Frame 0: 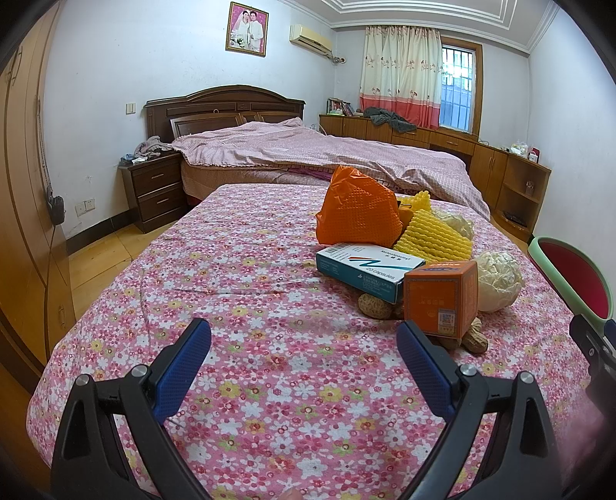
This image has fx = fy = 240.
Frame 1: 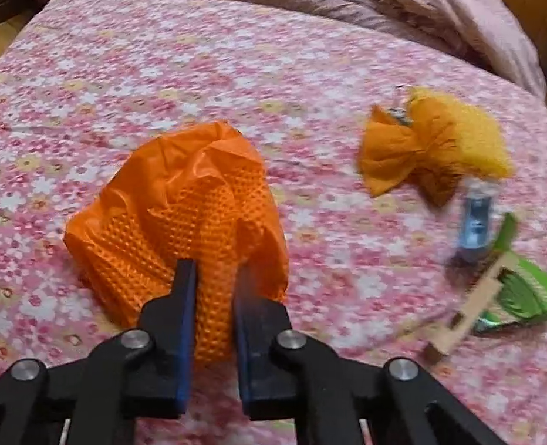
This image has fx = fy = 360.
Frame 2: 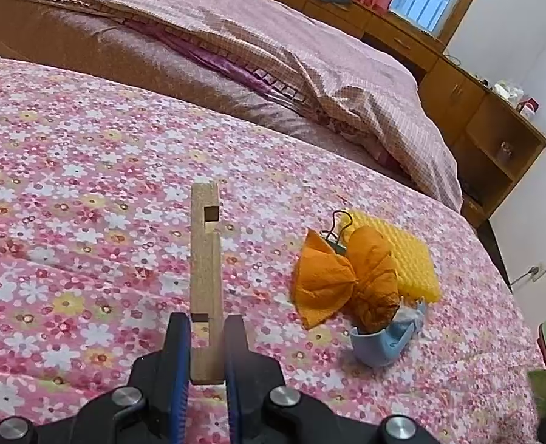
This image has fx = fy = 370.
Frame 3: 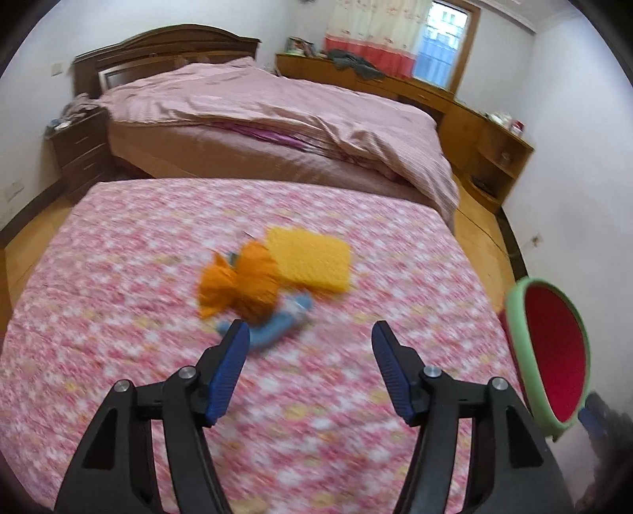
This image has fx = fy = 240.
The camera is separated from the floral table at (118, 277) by 17.4 centimetres.
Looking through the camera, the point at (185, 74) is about 123.8 centimetres away.
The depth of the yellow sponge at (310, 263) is 20.7 centimetres.
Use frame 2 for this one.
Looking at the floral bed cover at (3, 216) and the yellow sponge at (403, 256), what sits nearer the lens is the floral bed cover.
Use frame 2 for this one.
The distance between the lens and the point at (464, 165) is 252.5 centimetres.
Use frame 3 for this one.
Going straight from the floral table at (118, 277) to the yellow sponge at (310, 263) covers 18.3 centimetres.
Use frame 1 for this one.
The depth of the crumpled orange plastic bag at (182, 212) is 11.8 centimetres.
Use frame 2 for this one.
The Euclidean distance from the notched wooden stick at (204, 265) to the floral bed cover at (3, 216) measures 10.4 centimetres.
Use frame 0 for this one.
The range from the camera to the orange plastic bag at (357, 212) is 22.7 centimetres.
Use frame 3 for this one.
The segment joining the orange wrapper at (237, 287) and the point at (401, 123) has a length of 119.1 centimetres.
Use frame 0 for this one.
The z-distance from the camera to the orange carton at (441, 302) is 13.0 centimetres.
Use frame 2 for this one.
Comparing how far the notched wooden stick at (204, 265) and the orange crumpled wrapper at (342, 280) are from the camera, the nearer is the notched wooden stick.
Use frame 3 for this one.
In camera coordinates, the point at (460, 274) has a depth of 25.9 centimetres.
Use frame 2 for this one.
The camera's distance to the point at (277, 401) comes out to 7.6 centimetres.
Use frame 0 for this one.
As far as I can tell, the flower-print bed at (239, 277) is 21.5 centimetres from the camera.
